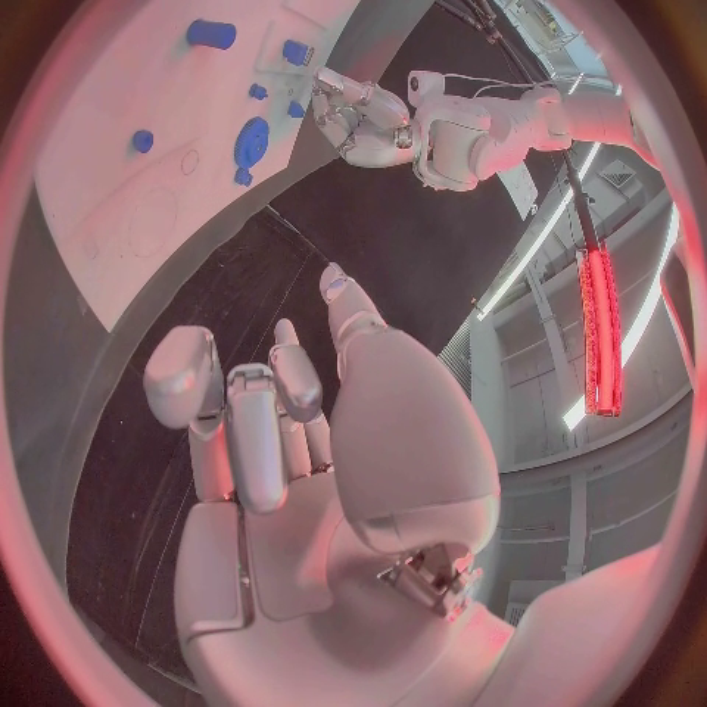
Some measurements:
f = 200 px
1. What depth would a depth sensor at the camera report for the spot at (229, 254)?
About 671 millimeters
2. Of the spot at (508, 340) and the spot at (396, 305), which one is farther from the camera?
The spot at (508, 340)
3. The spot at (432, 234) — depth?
About 871 millimeters
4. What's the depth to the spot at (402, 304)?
About 1039 millimeters
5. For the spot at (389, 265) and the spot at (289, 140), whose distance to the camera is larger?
The spot at (389, 265)
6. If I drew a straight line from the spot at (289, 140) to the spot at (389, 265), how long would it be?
About 742 millimeters
